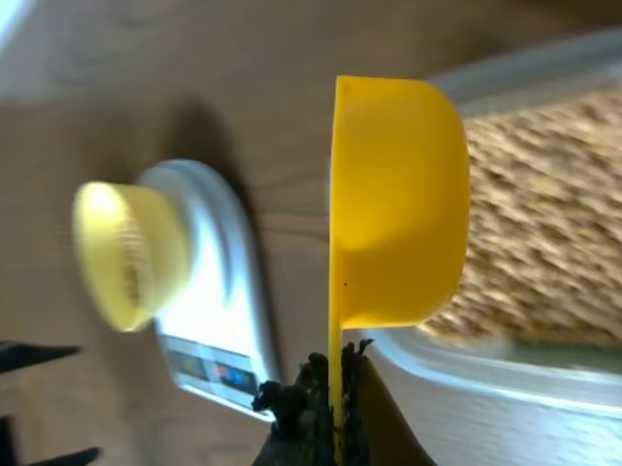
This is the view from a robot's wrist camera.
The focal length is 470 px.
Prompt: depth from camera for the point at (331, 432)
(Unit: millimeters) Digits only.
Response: 69

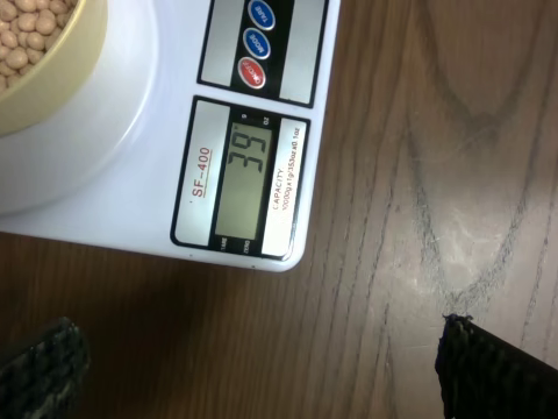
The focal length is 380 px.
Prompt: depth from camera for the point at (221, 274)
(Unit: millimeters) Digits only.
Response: 189

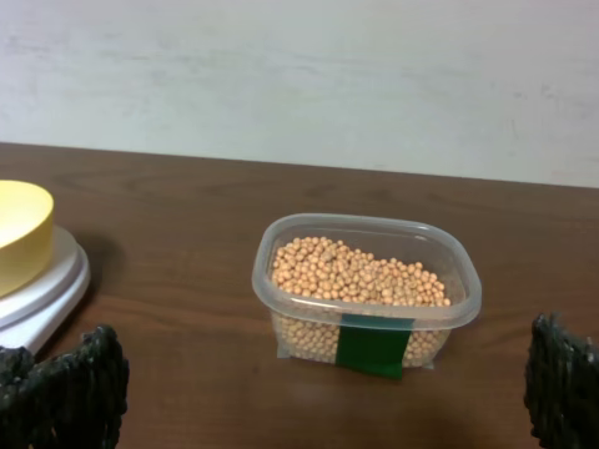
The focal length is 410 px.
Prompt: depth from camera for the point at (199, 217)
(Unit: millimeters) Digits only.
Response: 475

